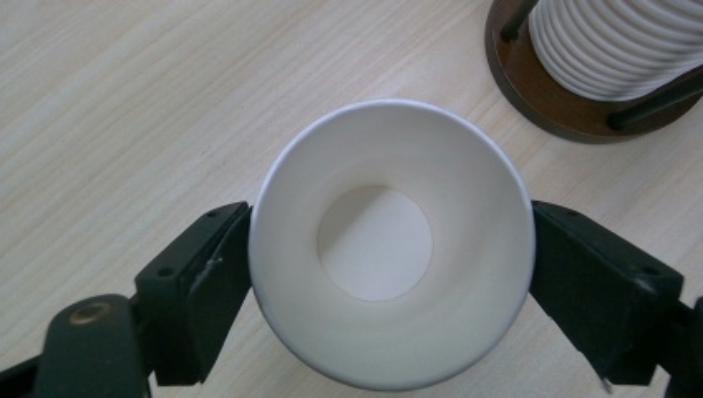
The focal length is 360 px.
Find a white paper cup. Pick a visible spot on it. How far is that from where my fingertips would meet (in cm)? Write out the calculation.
Where the fingertips would meet: at (382, 223), depth ≈ 11.4 cm
White paper cup: at (392, 237), depth ≈ 13.8 cm
Forward = object depth - fingertip depth = 13.8 - 11.4 = 2.4 cm
Right of the fingertips ≈ 0.6 cm
Down from the fingertips ≈ 0.7 cm
Total distance = sqrt(forward^2 + right^2 + down^2) = sqrt(2.4^2 + 0.6^2 + 0.7^2) = 2.6 cm
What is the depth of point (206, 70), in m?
0.181
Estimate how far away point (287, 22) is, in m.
0.185
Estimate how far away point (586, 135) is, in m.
0.167
